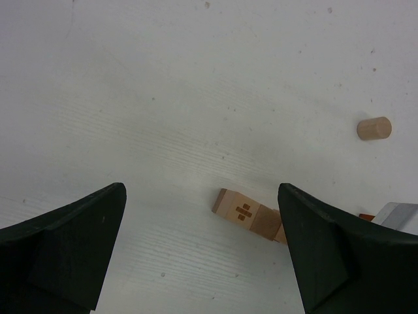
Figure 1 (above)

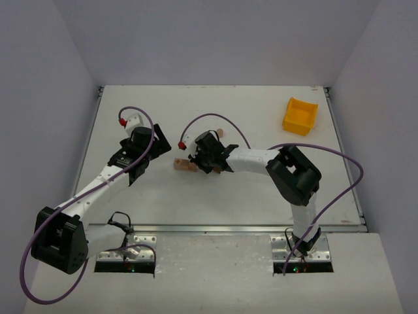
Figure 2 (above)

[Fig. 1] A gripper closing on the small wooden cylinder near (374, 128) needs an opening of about 1.2 in.
